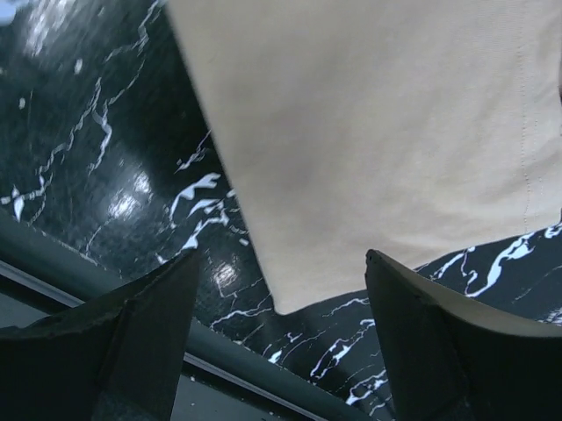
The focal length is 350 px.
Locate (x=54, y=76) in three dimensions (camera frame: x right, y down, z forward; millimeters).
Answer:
(-101, -60, 149)

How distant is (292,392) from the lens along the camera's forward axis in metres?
0.292

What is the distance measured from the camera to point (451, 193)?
208 millimetres

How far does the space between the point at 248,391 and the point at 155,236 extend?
0.163 metres

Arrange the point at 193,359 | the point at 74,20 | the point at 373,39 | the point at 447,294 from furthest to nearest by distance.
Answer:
1. the point at 193,359
2. the point at 373,39
3. the point at 74,20
4. the point at 447,294

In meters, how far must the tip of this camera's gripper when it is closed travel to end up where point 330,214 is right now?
0.067

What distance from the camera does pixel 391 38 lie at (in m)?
0.166

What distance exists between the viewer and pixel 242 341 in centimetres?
24.8

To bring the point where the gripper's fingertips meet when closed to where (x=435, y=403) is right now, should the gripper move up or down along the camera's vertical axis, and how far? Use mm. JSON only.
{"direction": "down", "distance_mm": 26}

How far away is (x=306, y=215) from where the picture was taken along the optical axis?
0.207m

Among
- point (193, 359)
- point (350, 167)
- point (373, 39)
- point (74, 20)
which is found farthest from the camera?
point (193, 359)

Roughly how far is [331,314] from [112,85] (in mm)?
202

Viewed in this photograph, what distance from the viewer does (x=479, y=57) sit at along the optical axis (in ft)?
0.592

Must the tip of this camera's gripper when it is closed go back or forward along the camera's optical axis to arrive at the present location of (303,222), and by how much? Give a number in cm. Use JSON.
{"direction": "forward", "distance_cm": 5.9}

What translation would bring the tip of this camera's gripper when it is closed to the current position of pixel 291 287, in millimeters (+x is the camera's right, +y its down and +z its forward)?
(7, 27, 70)

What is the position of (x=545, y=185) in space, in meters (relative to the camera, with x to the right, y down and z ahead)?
(0.161, -0.018, 0.209)

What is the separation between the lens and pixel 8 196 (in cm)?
16.6

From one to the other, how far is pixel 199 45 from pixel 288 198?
92 mm

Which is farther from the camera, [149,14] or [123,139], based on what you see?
[123,139]

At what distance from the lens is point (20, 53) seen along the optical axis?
143 millimetres

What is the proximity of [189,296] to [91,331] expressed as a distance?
0.067 metres

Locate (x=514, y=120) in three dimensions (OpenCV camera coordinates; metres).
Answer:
(0.132, -0.054, 0.195)

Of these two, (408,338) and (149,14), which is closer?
(408,338)

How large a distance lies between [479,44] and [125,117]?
0.600 feet

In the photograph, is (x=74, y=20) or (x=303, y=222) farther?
(x=303, y=222)

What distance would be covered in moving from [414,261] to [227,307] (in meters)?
0.130

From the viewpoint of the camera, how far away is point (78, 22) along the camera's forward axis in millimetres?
142
